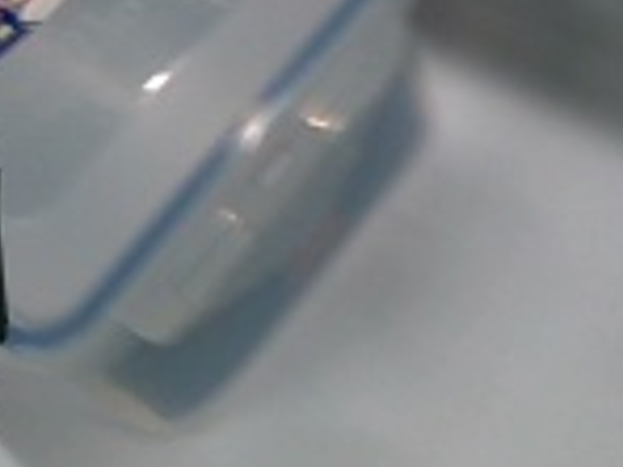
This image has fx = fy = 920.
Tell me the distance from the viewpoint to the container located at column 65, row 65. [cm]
The depth is 19.9 centimeters.
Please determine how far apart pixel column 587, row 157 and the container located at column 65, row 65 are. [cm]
Just about 12.8 centimeters.
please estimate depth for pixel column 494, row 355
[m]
I'd say 0.214 meters.
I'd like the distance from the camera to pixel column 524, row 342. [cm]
I'd say 21.3 centimeters.
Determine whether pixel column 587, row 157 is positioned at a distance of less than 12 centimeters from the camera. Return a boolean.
false
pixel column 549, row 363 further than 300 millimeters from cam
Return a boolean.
false
